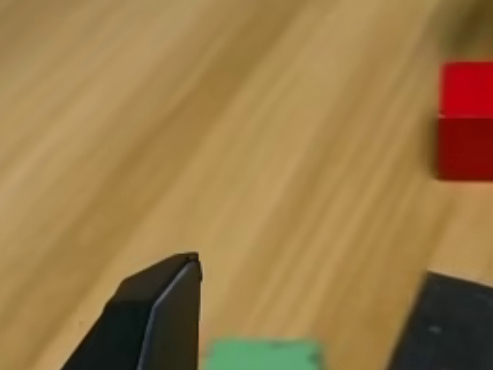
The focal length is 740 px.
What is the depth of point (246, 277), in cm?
32.5
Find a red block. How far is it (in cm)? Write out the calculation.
Pixel: (482, 94)
Opposite edges: (482, 62), (482, 181)
Apparent size = 181 - 62 = 119 px
True size ≈ 5.4 cm
Depth = focal length · true size / apparent size = 740 · 5.4 / 119 = 33.6 cm
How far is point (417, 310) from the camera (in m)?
0.302
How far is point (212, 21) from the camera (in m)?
0.455
